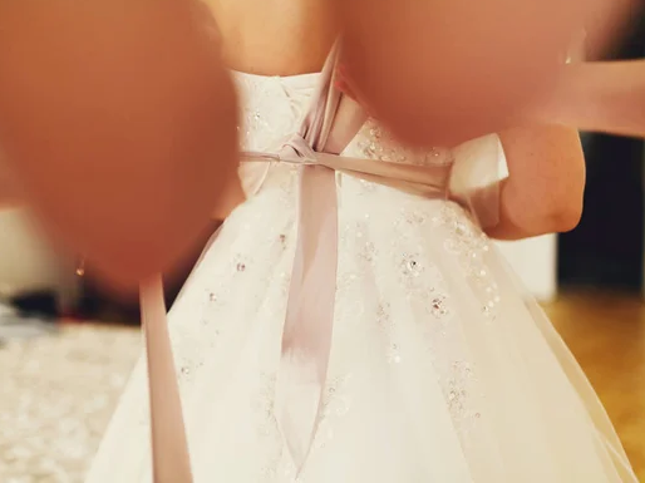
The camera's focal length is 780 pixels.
Query: In the real world, how long is the ribbon tail seen at <309, 313>? Tell me briefly.
Result: Around 31.3 cm, longest side.
Query: More than 3.7 cm wide: is that true of the ribbon tail seen at <309, 313>?
Result: Yes.
